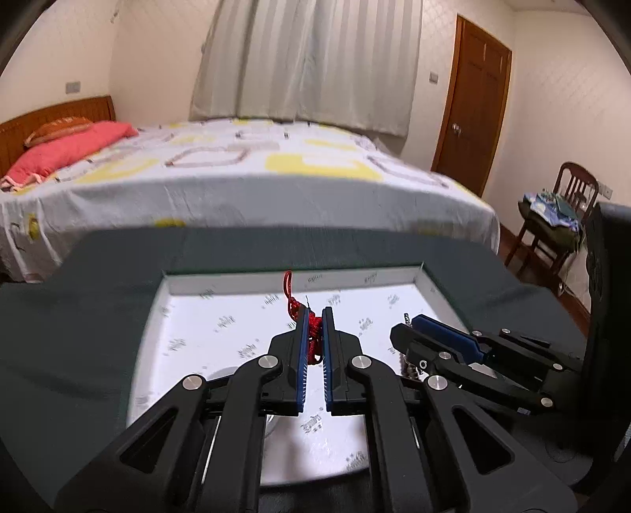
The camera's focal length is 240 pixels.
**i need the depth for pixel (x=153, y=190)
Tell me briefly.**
Roughly 40.5 cm.

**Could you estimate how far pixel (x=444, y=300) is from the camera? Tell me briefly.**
Roughly 26.4 cm from the viewpoint.

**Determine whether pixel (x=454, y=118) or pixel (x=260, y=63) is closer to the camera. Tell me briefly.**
That's pixel (x=260, y=63).

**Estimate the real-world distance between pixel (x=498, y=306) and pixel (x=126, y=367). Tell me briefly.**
roughly 49.0 cm

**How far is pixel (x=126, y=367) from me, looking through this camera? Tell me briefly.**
Estimated at 16.1 cm.

